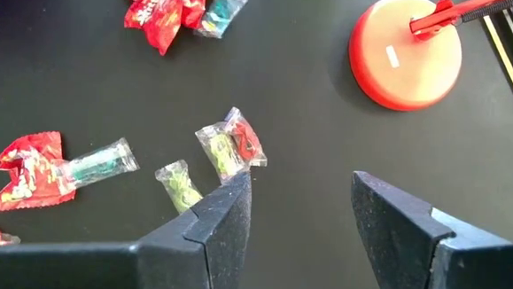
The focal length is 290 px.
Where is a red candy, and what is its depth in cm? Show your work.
Position in the image: (31, 155)
Edge pixels: (23, 136), (35, 206)
Span in the image = sqrt((35 - 23)^2 + (206 - 136)^2) = 71 px
Real span ≈ 7.2 cm
Distance = focal length * real span / span in the image = 290 * 7.2 / 71 = 29.4 cm
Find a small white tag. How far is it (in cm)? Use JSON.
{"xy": [390, 49], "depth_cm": 35.0}
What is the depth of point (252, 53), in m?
0.348
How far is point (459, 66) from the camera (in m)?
0.367
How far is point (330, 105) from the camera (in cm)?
36.2
